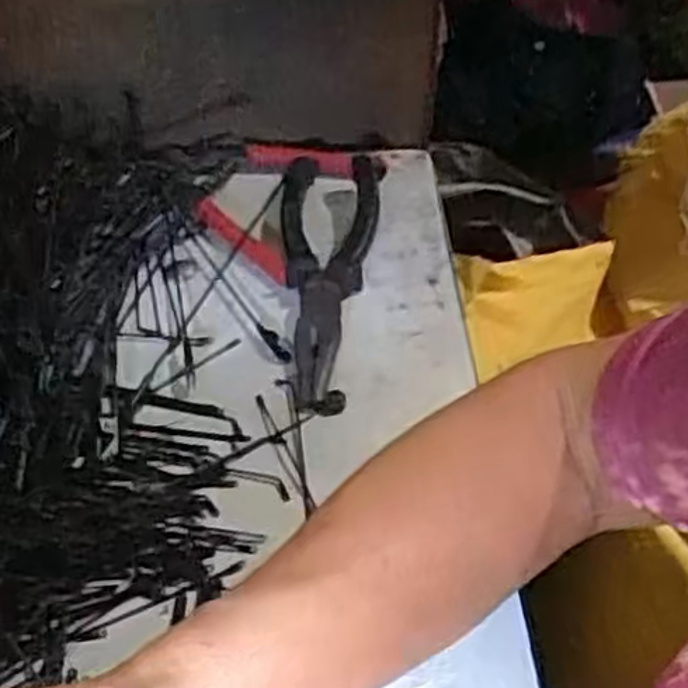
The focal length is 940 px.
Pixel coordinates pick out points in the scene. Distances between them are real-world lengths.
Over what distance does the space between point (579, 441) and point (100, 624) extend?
19.5cm

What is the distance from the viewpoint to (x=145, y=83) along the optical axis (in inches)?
22.15

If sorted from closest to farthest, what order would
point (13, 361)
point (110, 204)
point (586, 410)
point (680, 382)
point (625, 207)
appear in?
1. point (680, 382)
2. point (586, 410)
3. point (13, 361)
4. point (110, 204)
5. point (625, 207)

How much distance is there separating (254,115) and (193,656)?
1.308 feet

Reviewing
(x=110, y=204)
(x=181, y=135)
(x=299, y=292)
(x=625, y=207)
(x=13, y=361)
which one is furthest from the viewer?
(x=625, y=207)

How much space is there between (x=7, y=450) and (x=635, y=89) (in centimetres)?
79.1

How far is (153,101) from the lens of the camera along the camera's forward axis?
0.568m

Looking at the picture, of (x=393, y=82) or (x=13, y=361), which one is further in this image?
(x=393, y=82)

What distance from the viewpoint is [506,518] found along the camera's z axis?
32.0cm

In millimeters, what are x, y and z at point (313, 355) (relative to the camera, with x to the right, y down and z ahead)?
(-15, 6, 461)

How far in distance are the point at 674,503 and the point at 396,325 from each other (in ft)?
0.646

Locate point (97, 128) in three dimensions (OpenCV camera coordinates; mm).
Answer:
(-150, -131, 569)

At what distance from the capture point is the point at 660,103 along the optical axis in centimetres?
103.8

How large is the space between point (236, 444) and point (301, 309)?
0.280 ft

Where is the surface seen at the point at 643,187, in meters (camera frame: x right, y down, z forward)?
(0.256, -0.134, 0.816)

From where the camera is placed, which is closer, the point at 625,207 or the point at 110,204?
the point at 110,204

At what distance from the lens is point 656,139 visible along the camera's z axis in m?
0.805

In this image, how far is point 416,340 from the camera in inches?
18.71

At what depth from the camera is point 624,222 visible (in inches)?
32.52

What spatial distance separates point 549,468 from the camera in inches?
12.97

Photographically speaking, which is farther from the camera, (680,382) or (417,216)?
(417,216)

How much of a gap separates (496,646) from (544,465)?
67 millimetres

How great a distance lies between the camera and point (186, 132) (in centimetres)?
58.4
